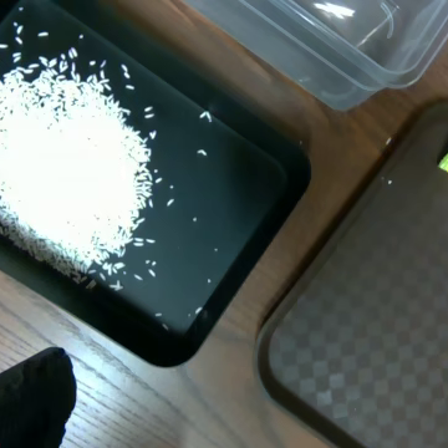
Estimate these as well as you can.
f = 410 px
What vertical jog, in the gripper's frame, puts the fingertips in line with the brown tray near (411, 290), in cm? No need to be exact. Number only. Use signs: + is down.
13

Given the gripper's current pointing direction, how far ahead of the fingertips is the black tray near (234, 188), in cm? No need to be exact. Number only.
23

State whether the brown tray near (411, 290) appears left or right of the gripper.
right

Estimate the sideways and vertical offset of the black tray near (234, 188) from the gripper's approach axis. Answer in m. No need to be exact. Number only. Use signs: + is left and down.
0.02, 0.04

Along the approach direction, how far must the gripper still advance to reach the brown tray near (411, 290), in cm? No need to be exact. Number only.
21

